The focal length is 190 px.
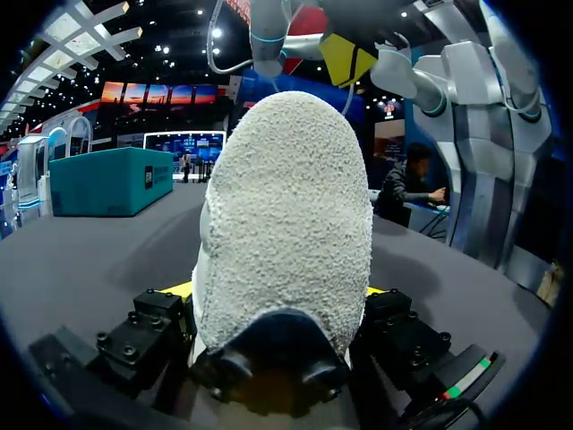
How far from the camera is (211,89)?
173.55 inches

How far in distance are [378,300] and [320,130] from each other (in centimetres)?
7.4

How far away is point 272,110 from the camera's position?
0.201 ft

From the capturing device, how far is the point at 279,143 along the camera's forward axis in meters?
0.061

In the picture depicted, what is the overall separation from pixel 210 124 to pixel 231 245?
18.820ft

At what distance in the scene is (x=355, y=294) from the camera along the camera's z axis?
0.190ft

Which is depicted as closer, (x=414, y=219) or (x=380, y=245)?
(x=380, y=245)

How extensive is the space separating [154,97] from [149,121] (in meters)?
0.794

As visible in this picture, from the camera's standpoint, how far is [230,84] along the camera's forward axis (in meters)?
4.480

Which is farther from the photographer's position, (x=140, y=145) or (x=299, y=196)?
(x=140, y=145)

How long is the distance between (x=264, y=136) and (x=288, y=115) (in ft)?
0.040

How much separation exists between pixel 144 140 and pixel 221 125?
2.502 meters

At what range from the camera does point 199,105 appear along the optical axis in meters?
4.480

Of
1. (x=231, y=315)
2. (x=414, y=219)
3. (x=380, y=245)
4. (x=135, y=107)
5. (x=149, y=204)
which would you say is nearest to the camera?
(x=231, y=315)

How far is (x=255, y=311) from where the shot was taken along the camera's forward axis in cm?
5.2

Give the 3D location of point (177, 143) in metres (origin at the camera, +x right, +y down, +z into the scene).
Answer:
(-2.962, -2.043, 4.631)

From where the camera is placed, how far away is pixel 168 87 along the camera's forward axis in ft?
13.108

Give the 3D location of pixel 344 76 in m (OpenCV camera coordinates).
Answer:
(0.047, -0.102, 0.107)

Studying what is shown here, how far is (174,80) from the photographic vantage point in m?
3.950

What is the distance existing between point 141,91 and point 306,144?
681.8cm

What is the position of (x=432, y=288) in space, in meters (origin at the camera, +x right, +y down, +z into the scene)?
(0.172, 0.084, 0.150)

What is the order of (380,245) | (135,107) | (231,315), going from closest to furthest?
(231,315), (380,245), (135,107)

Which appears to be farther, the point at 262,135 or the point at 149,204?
the point at 149,204
